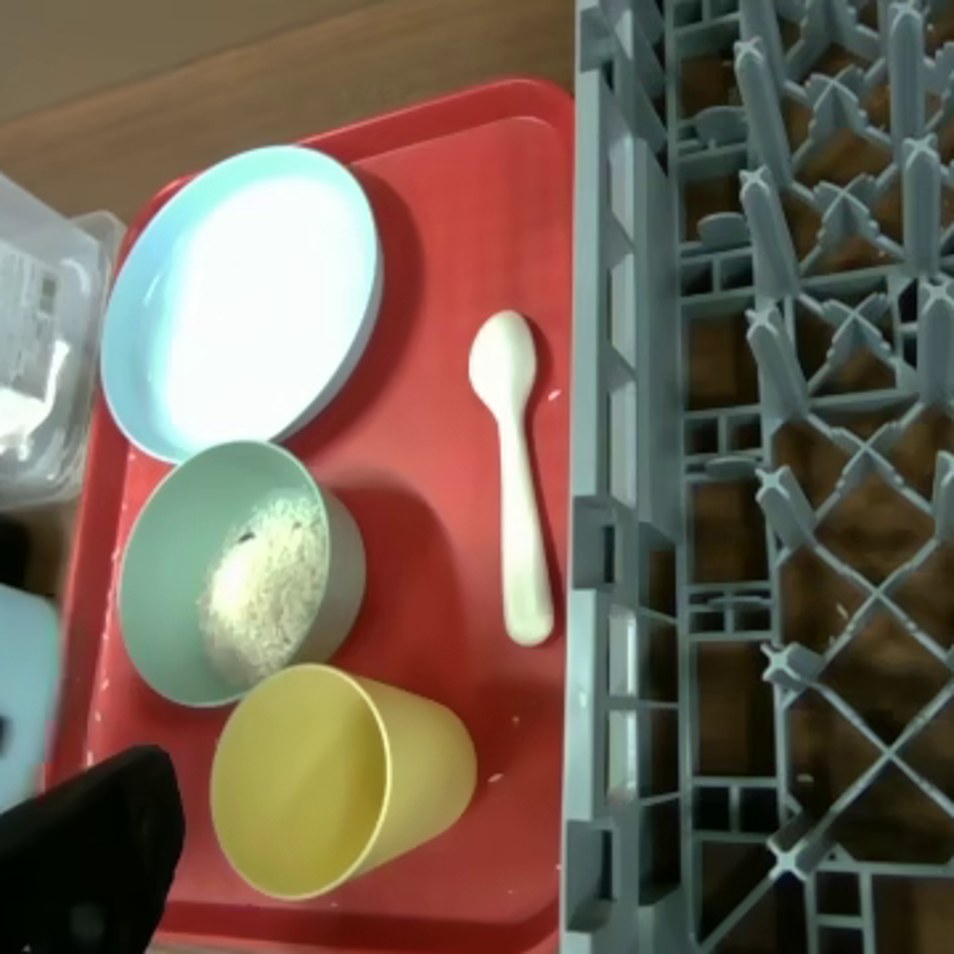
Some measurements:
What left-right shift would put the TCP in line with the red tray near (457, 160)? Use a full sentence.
Centering the tool tip on the red tray near (457, 160) calls for a sideways translation of 7.2 cm left.

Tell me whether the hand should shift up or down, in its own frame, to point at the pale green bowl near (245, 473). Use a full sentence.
In gripper coordinates, the vertical direction toward the pale green bowl near (245, 473) is down.

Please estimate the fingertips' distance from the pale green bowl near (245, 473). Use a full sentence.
The separation between the fingertips and the pale green bowl near (245, 473) measures 35.2 cm.

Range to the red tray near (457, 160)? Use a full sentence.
Measured from the camera, the red tray near (457, 160) is 45.2 cm away.

